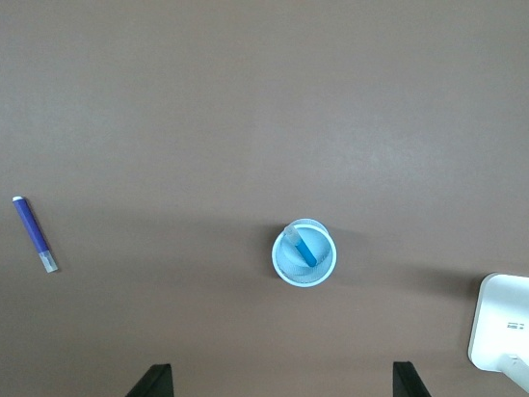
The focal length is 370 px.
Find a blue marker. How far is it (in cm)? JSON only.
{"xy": [19, 201], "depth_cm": 59.4}
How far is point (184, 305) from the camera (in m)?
0.628
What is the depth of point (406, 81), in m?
0.574
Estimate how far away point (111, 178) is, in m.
0.599
